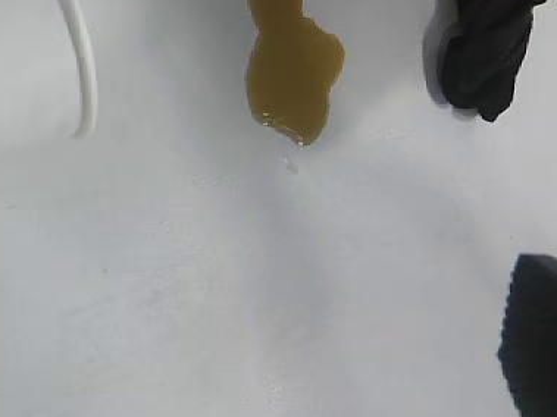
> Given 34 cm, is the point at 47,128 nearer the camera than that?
yes
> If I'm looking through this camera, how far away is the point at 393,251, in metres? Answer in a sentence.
The distance between the lens and the point at 393,251 is 0.351 m.
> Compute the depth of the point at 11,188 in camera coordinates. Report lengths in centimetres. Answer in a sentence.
The camera sees the point at 11,188 at a depth of 23.8 cm.
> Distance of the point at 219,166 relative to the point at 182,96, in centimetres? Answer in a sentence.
A string stretched from the point at 182,96 to the point at 219,166 would measure 3.1 cm.
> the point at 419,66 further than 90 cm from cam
no
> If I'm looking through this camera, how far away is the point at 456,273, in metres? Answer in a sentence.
The point at 456,273 sits 0.380 m from the camera.
